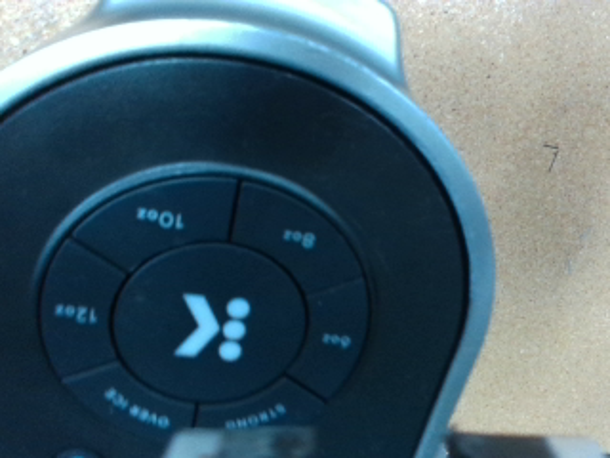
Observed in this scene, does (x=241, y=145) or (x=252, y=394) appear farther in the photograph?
(x=252, y=394)

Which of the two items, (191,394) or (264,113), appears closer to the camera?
(264,113)

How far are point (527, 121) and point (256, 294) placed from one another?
1.243ft

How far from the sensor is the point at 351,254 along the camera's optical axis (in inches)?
4.59

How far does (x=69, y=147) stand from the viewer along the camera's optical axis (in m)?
0.101

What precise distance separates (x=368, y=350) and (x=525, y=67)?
14.06 inches

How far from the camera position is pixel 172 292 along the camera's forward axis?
0.115 metres

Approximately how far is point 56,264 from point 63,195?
0.54 inches

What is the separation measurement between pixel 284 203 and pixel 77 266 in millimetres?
41

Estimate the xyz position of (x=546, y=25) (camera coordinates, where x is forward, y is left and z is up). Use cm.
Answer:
(41.3, -16.2, 14.2)

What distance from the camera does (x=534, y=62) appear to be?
0.423 m

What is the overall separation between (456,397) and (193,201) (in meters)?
0.077

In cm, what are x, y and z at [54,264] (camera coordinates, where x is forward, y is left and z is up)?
(10.9, 4.8, -0.7)

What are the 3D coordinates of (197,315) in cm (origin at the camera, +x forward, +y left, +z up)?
(11.8, 2.4, -1.8)

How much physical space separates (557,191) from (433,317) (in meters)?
0.388

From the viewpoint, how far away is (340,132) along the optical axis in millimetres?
106

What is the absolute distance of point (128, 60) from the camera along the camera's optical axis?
0.096 meters

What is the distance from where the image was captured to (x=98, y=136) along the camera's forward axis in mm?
101

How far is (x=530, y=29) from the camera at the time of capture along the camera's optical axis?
0.413m

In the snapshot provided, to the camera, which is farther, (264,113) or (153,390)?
(153,390)

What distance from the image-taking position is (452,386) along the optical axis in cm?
13.6
